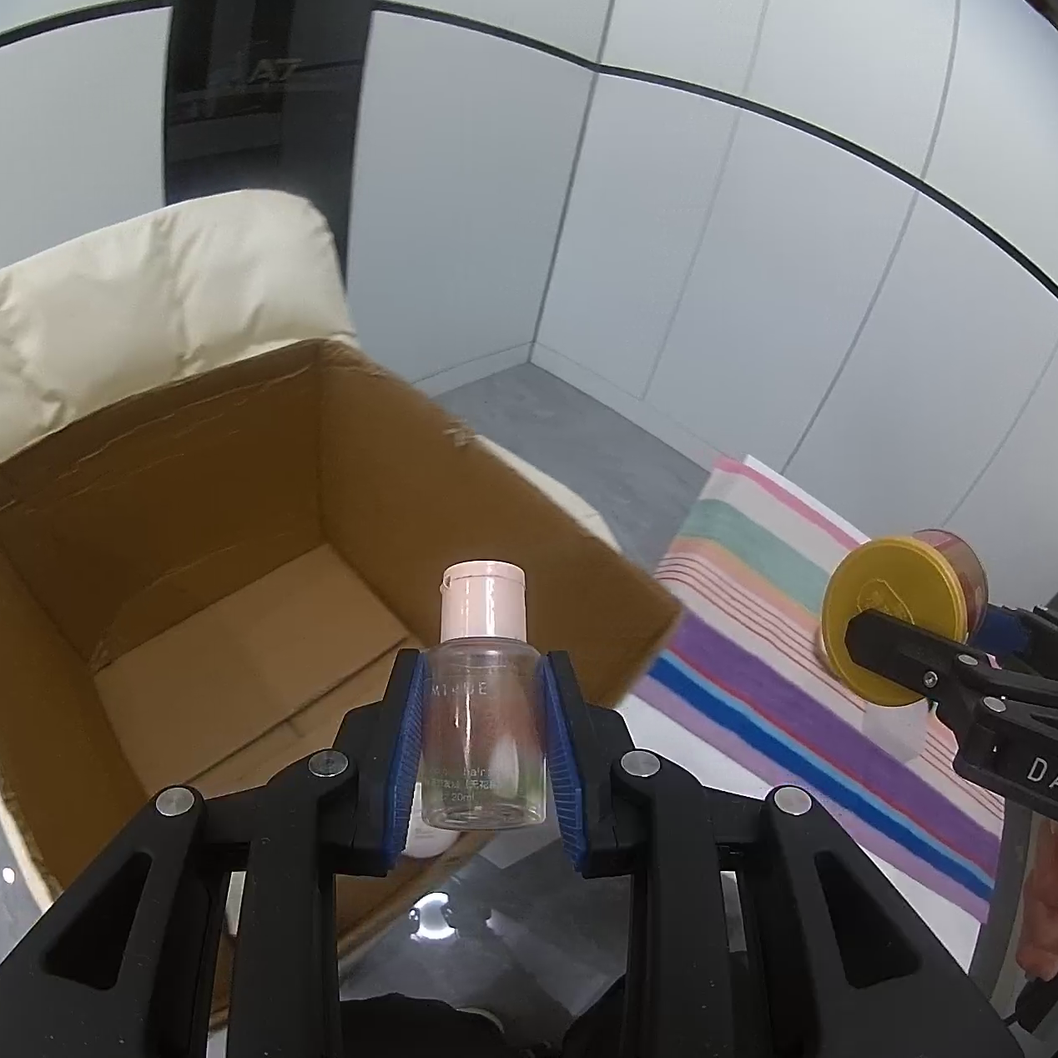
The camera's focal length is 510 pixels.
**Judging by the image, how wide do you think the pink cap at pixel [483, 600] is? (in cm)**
~2.0 cm

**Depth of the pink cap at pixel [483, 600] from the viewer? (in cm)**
~11.6 cm

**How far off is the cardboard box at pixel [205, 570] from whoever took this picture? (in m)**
~0.388 m

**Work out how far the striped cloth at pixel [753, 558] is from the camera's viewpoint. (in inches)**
~20.0 in

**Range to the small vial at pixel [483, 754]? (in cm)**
~10.2 cm

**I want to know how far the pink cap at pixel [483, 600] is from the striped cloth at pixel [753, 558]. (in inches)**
~19.5 in

